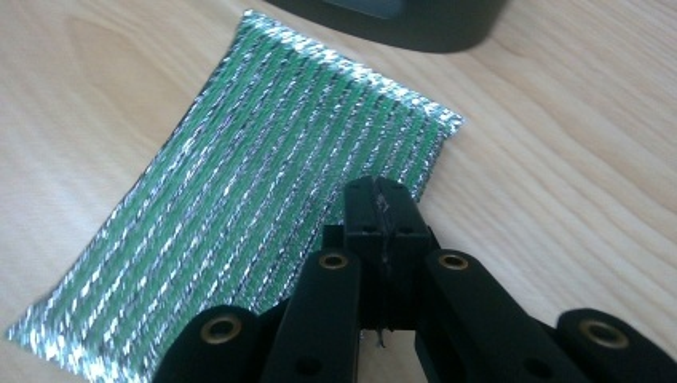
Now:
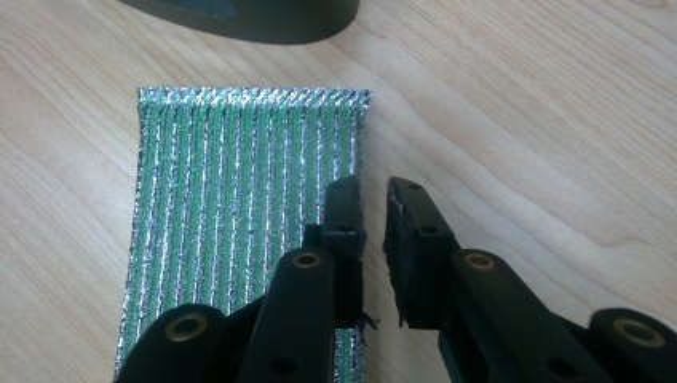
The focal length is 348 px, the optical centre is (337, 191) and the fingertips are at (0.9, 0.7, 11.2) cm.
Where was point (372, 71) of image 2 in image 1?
[513, 84]
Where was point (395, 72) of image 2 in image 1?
[534, 87]
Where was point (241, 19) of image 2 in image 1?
[401, 21]
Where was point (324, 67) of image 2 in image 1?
[467, 77]
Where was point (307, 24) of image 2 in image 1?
[458, 33]
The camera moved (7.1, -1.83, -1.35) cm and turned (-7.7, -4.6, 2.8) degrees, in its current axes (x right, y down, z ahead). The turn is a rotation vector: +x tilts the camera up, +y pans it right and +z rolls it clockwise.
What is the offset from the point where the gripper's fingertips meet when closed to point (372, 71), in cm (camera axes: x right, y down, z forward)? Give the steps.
Same point in image 1: (513, 84)
Lens distortion: small
Without the rotation = (513, 84) rotated by (7.7, 4.6, -2.8) degrees = (554, 13)
Shift in x = 554 - 372 = 182 px
Pixels from centre = 554 - 337 = 217 px
Depth = (focal length × move right - pixels from centre × move ahead) / shift = (348 × 7.1 - 217 × (-1.35)) / 182 = (2470.8 - (-292.95)) / 182 = 2763.75 / 182 = 15.2 cm
Right of the camera = (x - centre x) × depth / focal length = (372 - 337) × 15.2 / 348 = 1.5 cm
Down from the camera = (y - centre y) × depth / focal length = (71 - 191) × 15.2 / 348 = -5.2 cm
Offset = (right, down, depth) - fingertips = (1.5, -5.2, 15.2) - (0.9, 0.7, 11.2) = (0.6, -5.9, 4.0) cm
Between the fingers? no
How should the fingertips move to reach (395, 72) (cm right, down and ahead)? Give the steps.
Same point in image 1: (534, 87)
Lens distortion: small
Without the rotation = (534, 87) rotated by (7.7, 4.6, -2.8) degrees = (578, 15)
Shift in x = 578 - 395 = 183 px
Pixels from centre = 578 - 337 = 241 px
Depth = (focal length × move right - pixels from centre × move ahead) / shift = (348 × 7.1 - 241 × (-1.35)) / 183 = (2470.8 - (-325.35)) / 183 = 2796.15 / 183 = 15.3 cm
Right of the camera = (x - centre x) × depth / focal length = (395 - 337) × 15.3 / 348 = 2.6 cm
Down from the camera = (y - centre y) × depth / focal length = (72 - 191) × 15.3 / 348 = -5.2 cm
Offset = (right, down, depth) - fingertips = (2.6, -5.2, 15.3) - (0.9, 0.7, 11.2) = (1.7, -5.9, 4.1) cm
Between the fingers? no
